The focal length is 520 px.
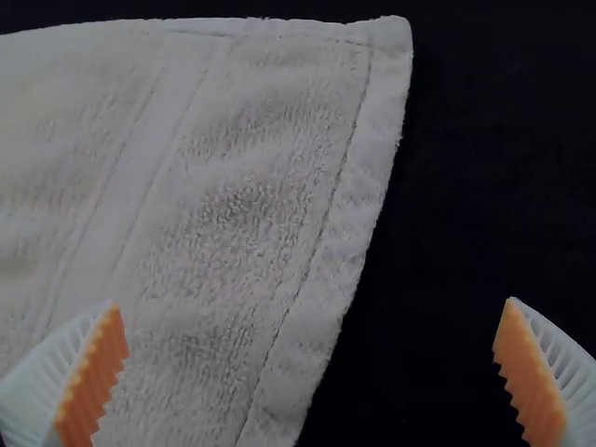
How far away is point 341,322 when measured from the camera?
0.157 meters

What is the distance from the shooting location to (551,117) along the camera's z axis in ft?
0.562

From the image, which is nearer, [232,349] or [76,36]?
[232,349]

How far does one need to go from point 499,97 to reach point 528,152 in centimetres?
2.6

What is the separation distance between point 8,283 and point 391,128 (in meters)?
0.168

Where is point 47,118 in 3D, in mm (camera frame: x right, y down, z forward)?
(-125, -57, 216)

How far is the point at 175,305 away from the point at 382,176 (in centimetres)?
8.2

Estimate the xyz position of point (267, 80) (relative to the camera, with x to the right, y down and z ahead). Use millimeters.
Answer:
(-14, -60, 192)

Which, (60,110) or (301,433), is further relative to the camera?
(60,110)

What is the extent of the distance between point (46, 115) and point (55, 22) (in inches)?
3.22

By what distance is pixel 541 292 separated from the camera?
0.491ft

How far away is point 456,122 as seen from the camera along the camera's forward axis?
0.178 m

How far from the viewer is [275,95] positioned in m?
0.189

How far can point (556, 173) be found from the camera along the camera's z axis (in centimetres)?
16.3

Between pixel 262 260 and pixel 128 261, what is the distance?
0.168ft

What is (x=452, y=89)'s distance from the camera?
18.3 cm

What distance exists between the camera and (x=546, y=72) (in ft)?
0.585

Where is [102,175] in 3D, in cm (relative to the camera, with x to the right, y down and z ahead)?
(-8.5, -2.5, 20.1)

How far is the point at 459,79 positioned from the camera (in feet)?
0.604

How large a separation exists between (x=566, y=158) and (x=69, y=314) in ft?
0.644
